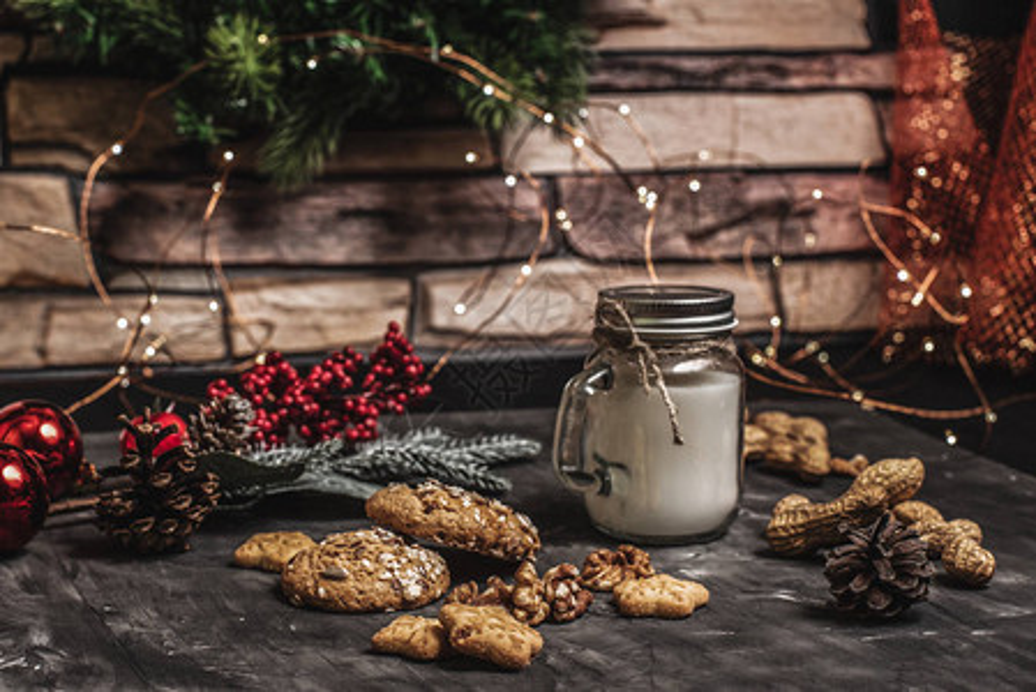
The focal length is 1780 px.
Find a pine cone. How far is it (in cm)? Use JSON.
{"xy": [158, 494], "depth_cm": 90.1}
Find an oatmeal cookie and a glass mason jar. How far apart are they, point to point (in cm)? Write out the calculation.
Oatmeal cookie: at (455, 520), depth ≈ 85.6 cm
Glass mason jar: at (656, 416), depth ≈ 89.3 cm
Offset across the image ≈ 11.1 cm
Depth offset = 89.3 - 85.6 = 3.7 cm
Total distance = sqrt(offset across the image^2 + depth offset^2) = sqrt(11.1^2 + 3.7^2) = 11.7 cm
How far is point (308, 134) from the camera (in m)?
1.241
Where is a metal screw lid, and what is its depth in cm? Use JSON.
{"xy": [672, 310], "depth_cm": 89.2}
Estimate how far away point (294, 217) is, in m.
1.308
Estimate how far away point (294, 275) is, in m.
1.322
